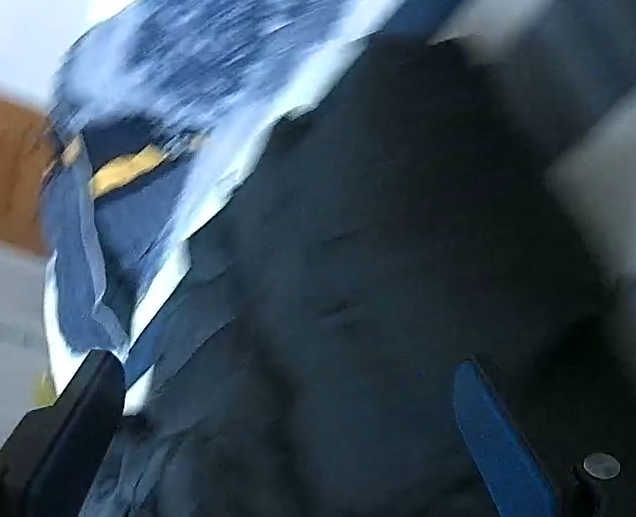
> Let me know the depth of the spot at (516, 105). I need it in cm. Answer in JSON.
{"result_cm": 25.4}
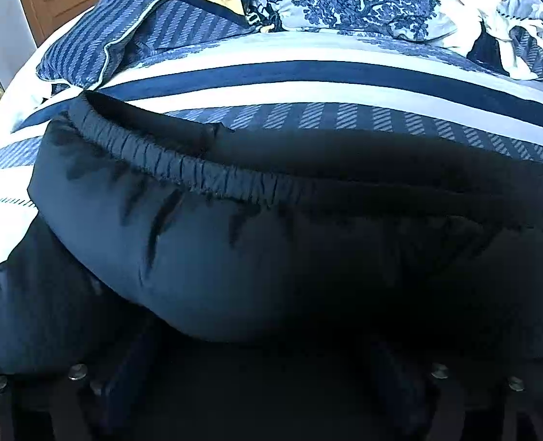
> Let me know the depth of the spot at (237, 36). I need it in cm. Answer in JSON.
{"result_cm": 60.5}
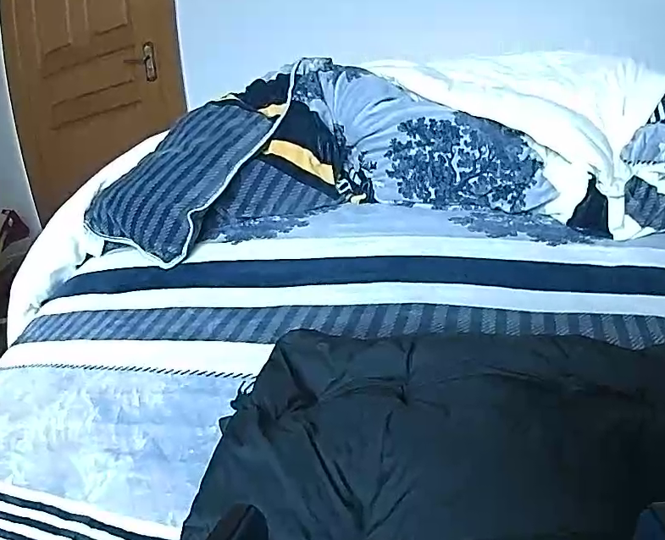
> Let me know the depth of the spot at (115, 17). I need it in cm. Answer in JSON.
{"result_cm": 202.2}
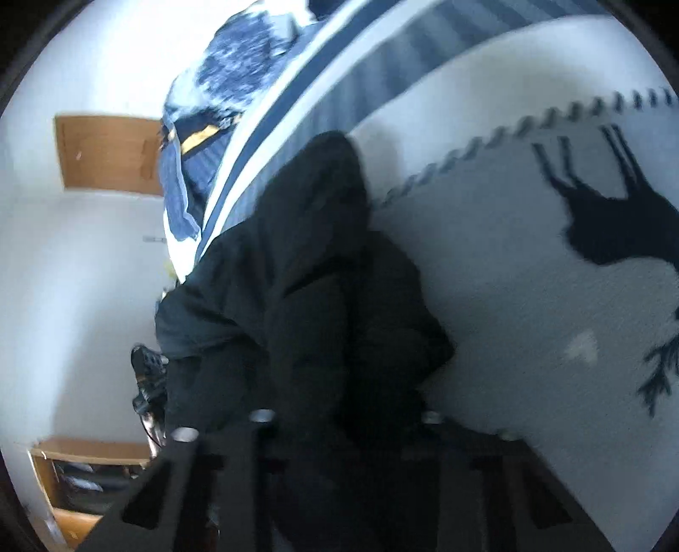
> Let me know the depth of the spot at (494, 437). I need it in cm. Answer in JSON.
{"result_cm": 6.9}
